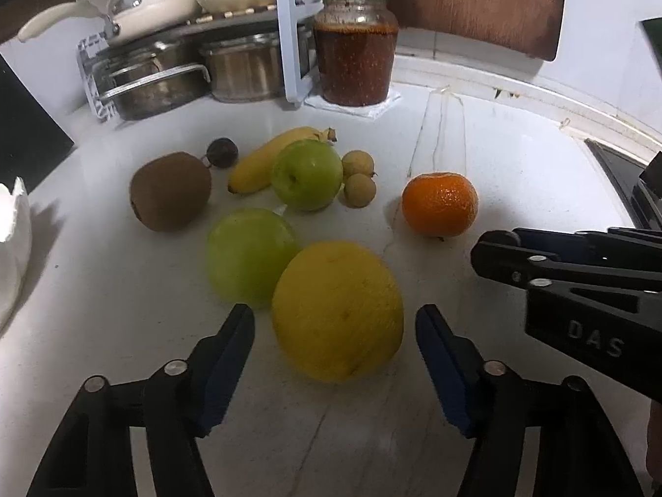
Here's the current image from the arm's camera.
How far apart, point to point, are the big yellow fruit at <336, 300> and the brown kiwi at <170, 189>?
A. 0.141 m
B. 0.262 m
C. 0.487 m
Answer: A. 0.141 m
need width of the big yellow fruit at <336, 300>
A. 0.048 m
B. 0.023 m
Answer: A. 0.048 m
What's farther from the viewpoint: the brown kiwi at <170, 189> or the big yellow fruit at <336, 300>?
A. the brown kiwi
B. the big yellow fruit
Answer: A. the brown kiwi
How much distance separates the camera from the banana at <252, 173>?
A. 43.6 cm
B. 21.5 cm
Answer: B. 21.5 cm
